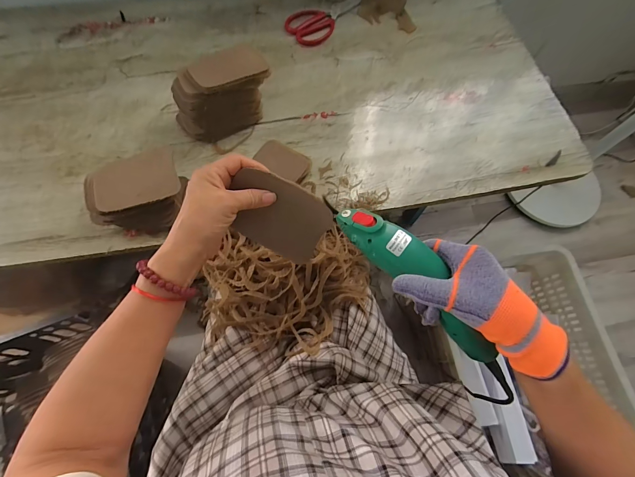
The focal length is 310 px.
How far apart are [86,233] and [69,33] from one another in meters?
0.500

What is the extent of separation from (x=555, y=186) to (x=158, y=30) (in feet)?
4.165

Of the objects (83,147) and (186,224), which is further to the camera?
(83,147)

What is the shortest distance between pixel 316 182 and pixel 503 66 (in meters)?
0.500

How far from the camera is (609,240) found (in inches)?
44.03

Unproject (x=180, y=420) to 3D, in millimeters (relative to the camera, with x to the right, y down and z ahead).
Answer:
(-174, 231, 393)

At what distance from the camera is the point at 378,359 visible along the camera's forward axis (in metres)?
0.459

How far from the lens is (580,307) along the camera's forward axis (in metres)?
0.741

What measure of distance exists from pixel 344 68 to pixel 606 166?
123.2cm

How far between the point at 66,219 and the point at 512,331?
62.7cm

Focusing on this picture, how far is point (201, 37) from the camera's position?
26.86 inches

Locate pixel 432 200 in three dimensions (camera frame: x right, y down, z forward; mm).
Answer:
(199, -65, 535)

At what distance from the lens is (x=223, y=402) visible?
1.334ft

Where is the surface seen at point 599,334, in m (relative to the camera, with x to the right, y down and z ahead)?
(0.636, 0.216, 0.697)

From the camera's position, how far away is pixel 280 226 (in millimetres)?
360

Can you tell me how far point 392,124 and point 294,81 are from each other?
0.220 meters

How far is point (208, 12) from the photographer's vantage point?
717 millimetres

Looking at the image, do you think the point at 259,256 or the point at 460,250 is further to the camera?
the point at 259,256

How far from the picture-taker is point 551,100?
0.625 m

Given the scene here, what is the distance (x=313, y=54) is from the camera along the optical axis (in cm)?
66.3

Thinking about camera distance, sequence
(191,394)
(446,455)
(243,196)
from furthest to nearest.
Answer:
(191,394) → (243,196) → (446,455)

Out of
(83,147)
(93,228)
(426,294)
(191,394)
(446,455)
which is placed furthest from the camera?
(83,147)

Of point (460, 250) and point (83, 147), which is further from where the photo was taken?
point (83, 147)
